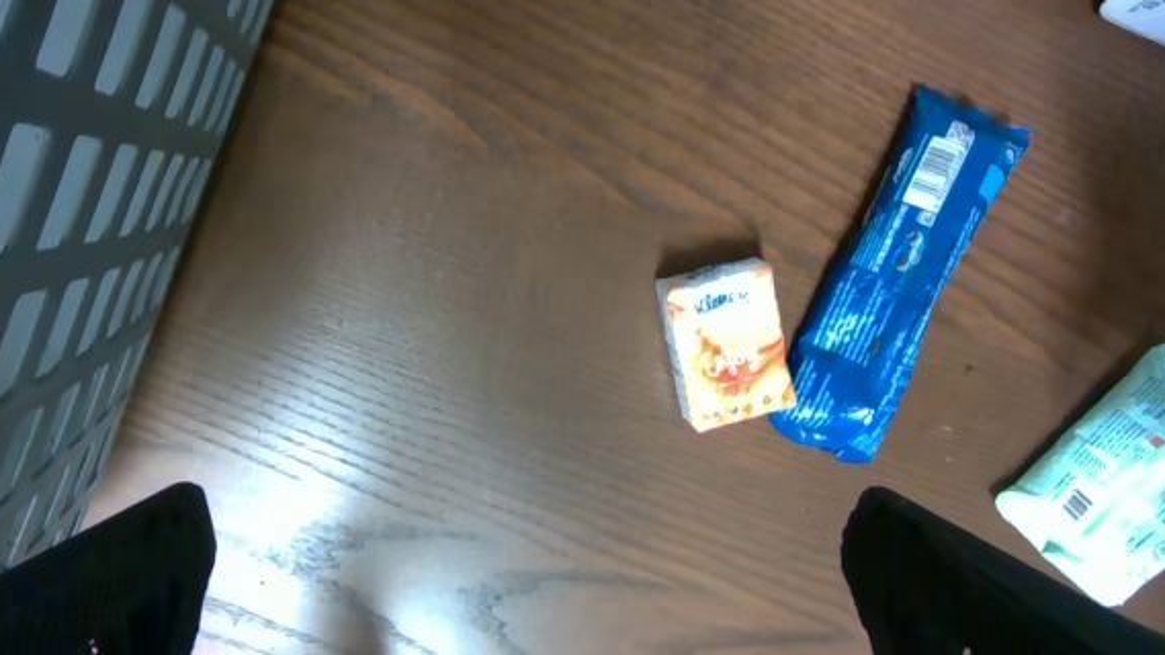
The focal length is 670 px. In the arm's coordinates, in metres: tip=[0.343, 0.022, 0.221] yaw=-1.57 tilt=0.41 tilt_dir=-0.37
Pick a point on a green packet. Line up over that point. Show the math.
Green packet: at (1090, 502)
Going straight down, the gripper lands at: (446, 321)
Gap right in the picture ≈ 0.350 m
Gap up in the picture ≈ -0.098 m
Picture right, in the arm's axes = (cos(yaw), sin(yaw)) = (cos(-1.57), sin(-1.57)) = (0.001, -1.000)
Picture up, in the arm's axes = (-sin(yaw), cos(yaw)) = (1.000, 0.001)
Move = gap right * picture right + gap up * picture up = 0.350 * (0.001, -1.000) + (-0.098) * (1.000, 0.001) = (-0.098, -0.350) m
Target = tip + move = (0.343, 0.022) + (-0.098, -0.350) = (0.245, -0.328) m
Length of the move = sqrt((-0.098)^2 + (-0.350)^2) = 0.363 m
Lined up already (within 0.02 m)? 0.363 >= 0.02, so no
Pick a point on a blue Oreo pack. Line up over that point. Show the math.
Blue Oreo pack: at (959, 154)
Going straight down, the gripper lands at: (446, 321)
Gap right in the picture ≈ 0.243 m
Gap up in the picture ≈ 0.085 m
Picture right, in the arm's axes = (cos(yaw), sin(yaw)) = (cos(-1.57), sin(-1.57)) = (0.001, -1.000)
Picture up, in the arm's axes = (-sin(yaw), cos(yaw)) = (1.000, 0.001)
Move = gap right * picture right + gap up * picture up = 0.243 * (0.001, -1.000) + 0.085 * (1.000, 0.001) = (0.085, -0.243) m
Target = tip + move = (0.343, 0.022) + (0.085, -0.243) = (0.428, -0.221) m
Length of the move = sqrt(0.085^2 + (-0.243)^2) = 0.257 m
Lined up already (within 0.02 m)? 0.257 >= 0.02, so no
